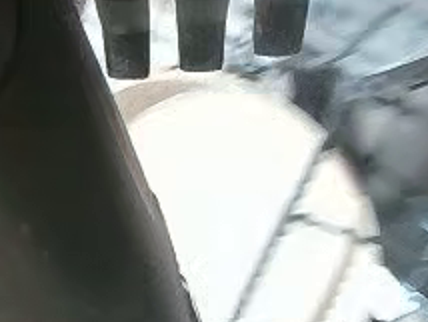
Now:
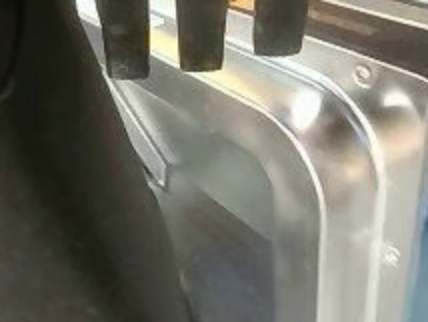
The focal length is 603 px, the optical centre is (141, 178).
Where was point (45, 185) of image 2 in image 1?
on the gripper
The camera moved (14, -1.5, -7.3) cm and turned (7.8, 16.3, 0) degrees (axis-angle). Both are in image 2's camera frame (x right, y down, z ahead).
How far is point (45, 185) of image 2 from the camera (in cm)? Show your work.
Match in image 1: it moves with the camera, so can't triangulate
Depth by eye: about 6.2 cm
